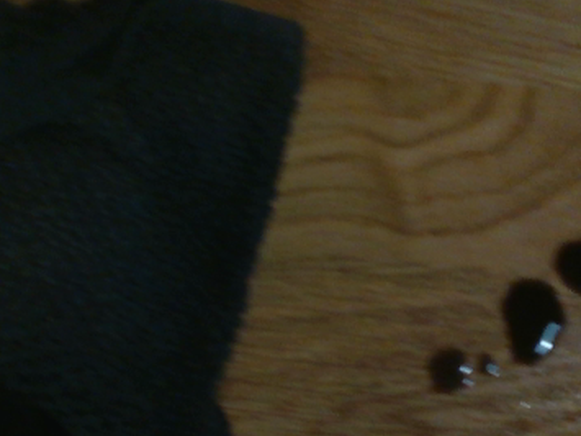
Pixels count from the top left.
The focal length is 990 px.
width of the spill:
1.5 cm.
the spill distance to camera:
25.8 cm.
